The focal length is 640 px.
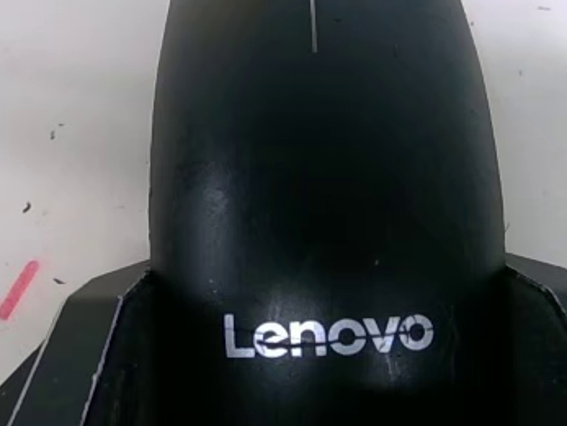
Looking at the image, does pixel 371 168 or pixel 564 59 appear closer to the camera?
pixel 371 168

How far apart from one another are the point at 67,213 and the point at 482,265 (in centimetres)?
7.4

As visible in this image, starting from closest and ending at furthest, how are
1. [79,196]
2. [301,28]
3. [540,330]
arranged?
1. [540,330]
2. [301,28]
3. [79,196]

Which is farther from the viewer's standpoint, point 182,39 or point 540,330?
point 182,39

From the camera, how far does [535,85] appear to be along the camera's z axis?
132 millimetres

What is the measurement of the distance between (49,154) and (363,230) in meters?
0.073

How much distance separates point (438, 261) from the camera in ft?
0.268

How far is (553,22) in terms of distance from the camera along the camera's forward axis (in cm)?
14.2

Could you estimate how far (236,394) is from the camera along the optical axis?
77mm

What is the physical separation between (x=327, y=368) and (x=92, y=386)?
0.028 meters

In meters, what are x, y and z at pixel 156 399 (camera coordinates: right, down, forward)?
(-0.017, 0.025, 0.084)

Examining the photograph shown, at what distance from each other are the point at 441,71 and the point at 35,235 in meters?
0.076

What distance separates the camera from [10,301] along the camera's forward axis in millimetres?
110

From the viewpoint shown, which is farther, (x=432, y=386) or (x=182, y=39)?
(x=182, y=39)

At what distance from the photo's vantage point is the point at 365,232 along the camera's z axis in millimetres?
81

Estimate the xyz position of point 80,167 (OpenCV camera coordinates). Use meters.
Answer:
(-0.039, -0.009, 0.123)

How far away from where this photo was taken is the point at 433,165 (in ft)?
0.288

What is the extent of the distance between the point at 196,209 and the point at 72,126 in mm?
55

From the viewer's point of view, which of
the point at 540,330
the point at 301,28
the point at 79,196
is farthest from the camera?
the point at 79,196

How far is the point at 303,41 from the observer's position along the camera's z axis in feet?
0.312

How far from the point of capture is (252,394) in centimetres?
7.6

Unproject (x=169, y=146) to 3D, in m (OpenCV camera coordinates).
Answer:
(-0.017, -0.010, 0.096)
